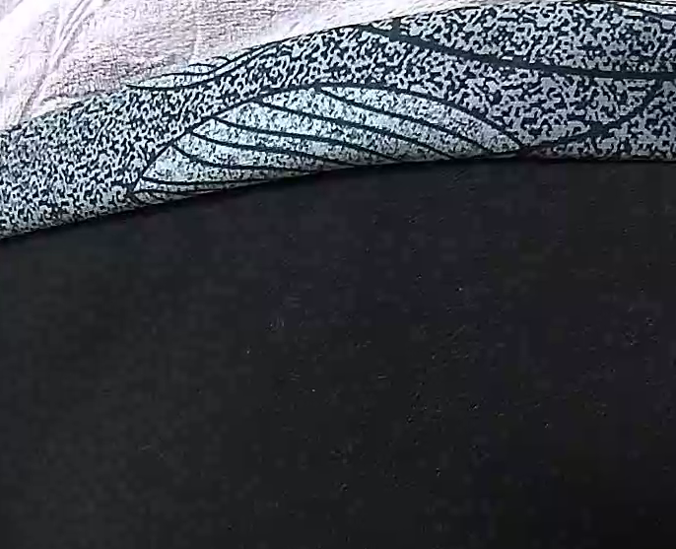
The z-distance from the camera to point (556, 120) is 13.1 centimetres.
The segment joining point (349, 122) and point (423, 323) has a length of 5.2 centimetres.
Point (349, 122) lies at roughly 14.4 centimetres from the camera.
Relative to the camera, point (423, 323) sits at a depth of 12.9 centimetres.
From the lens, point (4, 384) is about 16.4 centimetres away.
